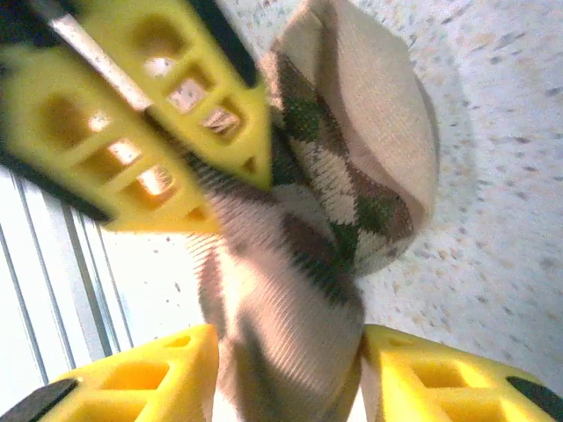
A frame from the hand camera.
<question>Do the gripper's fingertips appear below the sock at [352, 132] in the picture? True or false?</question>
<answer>True.</answer>
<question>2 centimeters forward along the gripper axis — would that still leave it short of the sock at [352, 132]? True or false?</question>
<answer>true</answer>
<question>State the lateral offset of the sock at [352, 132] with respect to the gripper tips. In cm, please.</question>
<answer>Around 2.0 centimeters to the right.</answer>
